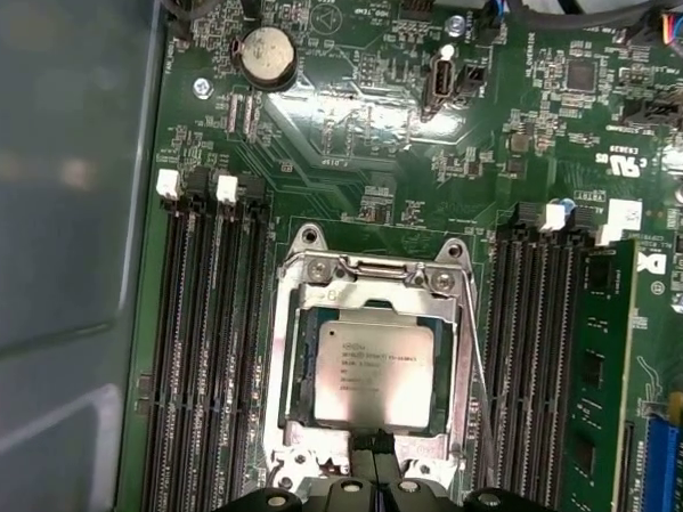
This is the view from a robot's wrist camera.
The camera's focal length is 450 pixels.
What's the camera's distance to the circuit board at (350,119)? 17 cm
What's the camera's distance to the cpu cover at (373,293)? 17 cm
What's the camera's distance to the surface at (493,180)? 18 cm
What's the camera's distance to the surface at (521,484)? 17 cm
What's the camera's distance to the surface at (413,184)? 17 cm
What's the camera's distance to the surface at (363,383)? 16 cm
